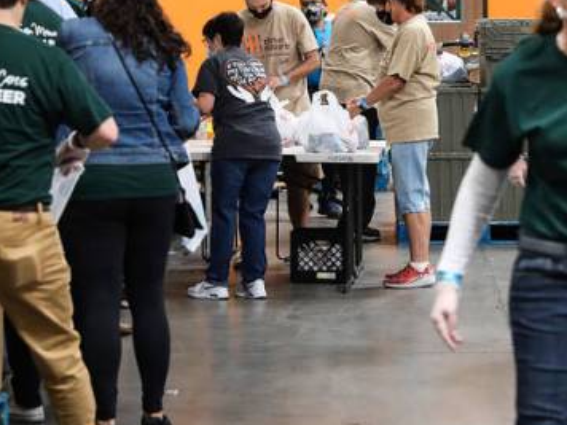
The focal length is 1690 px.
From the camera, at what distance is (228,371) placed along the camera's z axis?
7448 mm

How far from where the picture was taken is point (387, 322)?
28.2 feet

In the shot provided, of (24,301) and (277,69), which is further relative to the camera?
(277,69)

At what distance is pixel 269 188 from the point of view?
30.0 ft

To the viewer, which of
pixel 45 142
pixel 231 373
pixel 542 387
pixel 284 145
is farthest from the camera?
pixel 284 145

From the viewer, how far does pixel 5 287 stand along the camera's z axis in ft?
16.4

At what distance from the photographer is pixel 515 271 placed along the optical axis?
390cm

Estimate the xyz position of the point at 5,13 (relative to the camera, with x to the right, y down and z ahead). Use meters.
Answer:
(-0.81, -0.58, 4.93)

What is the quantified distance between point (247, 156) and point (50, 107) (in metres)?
4.04

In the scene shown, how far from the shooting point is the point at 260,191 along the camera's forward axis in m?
9.11

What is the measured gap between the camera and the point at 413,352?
783cm

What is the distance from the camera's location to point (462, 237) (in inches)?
156

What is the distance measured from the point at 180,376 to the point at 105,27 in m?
2.00

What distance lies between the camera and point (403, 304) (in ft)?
29.9

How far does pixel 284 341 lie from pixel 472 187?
4.23 metres

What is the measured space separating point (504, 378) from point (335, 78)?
4.00 metres

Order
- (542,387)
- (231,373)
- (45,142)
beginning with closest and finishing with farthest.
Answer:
(542,387) < (45,142) < (231,373)

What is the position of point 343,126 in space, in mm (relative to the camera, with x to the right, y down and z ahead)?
(335, -483, 9490)

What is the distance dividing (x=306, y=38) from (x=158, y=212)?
16.9 ft

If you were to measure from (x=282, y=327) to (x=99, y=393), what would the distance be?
285cm

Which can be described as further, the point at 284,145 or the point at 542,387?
the point at 284,145

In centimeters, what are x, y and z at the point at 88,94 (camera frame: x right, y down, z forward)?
(-57, -35, 501)
